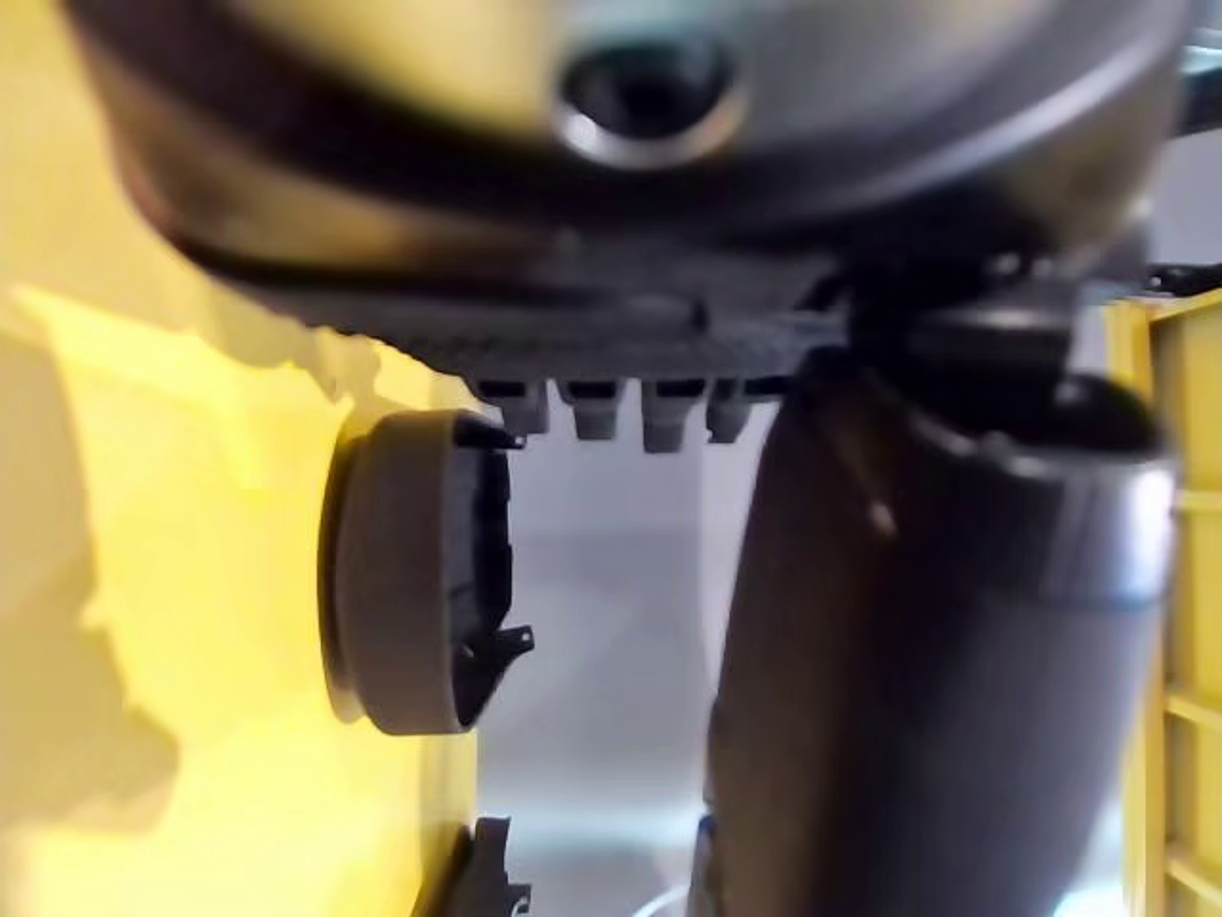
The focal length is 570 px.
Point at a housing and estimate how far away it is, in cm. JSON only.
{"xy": [411, 575], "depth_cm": 20.2}
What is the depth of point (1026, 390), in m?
0.047
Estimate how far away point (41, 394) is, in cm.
9.9
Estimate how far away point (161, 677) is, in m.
0.128
